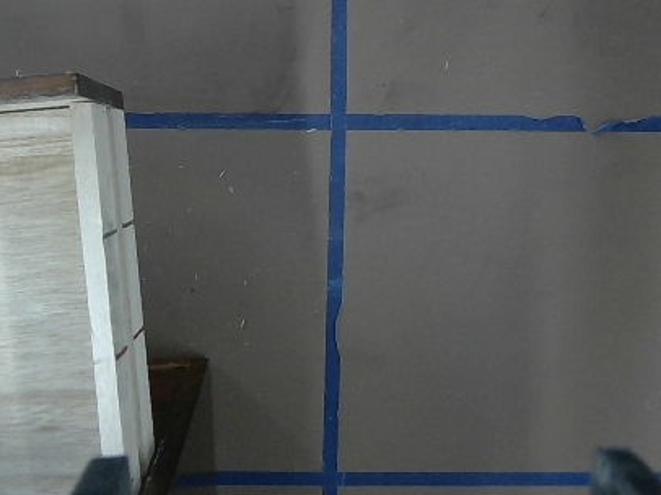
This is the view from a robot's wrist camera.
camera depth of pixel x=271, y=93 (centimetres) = 46.1
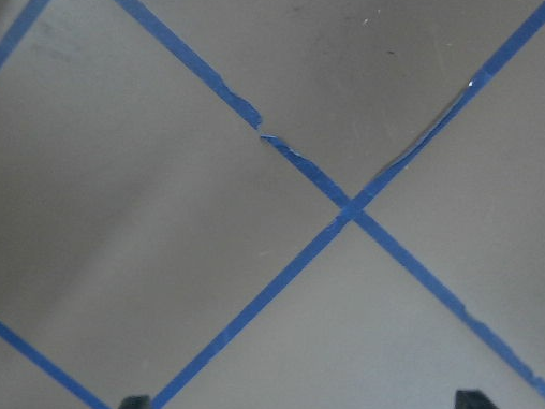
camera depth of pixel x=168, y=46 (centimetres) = 31.8
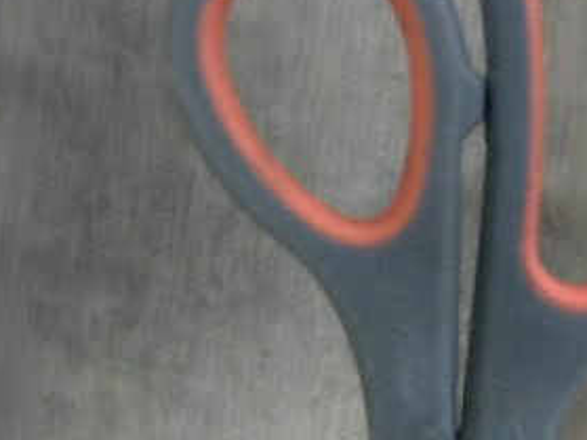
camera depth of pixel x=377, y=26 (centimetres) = 21.8
